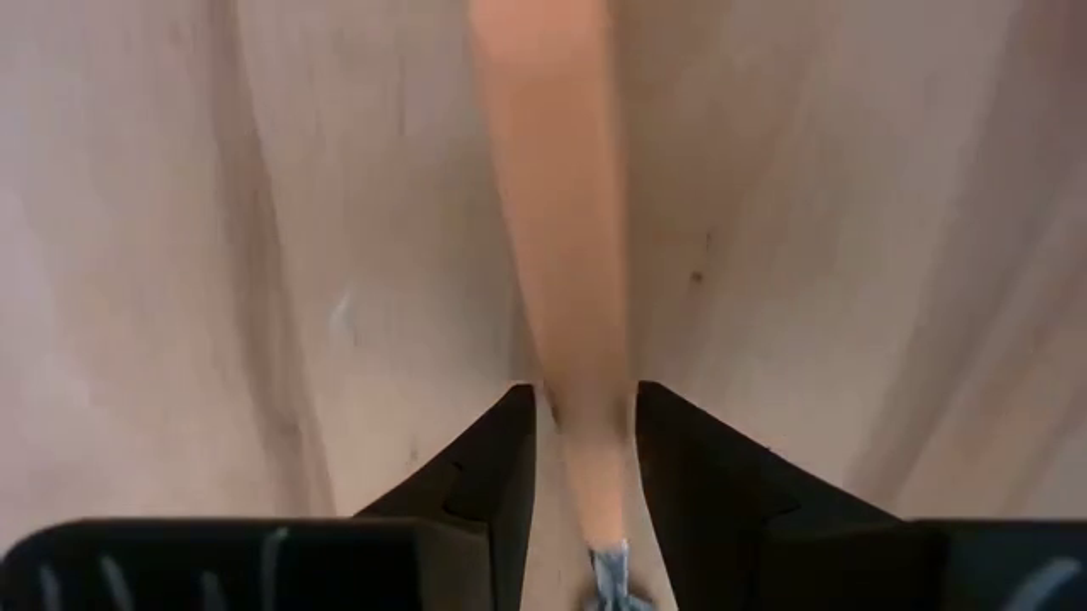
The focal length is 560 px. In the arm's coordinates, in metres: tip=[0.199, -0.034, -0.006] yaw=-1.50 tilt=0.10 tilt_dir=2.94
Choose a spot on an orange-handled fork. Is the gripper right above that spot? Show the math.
Orange-handled fork: pixel (561, 270)
Where the gripper would land: (591, 391)
Error right in the picture ~ -0.007 m
Error up in the picture ~ 0.027 m
Picture right, in the arm's axes = (cos(yaw), sin(yaw)) = (cos(-1.50), sin(-1.50)) = (0.071, -0.997)
Picture up, in the arm's axes = (-sin(yaw), cos(yaw)) = (0.997, 0.071)
Move = error right * picture right + error up * picture up = -0.007 * (0.071, -0.997) + 0.027 * (0.997, 0.071) = (0.026, 0.009) m
Target = tip + move = (0.199, -0.034) + (0.026, 0.009) = (0.225, -0.025) m
Length of the move = sqrt(0.026**2 + 0.009**2) = 0.028 m
Lined up (within 0.02 m)? 0.028 >= 0.02, so no
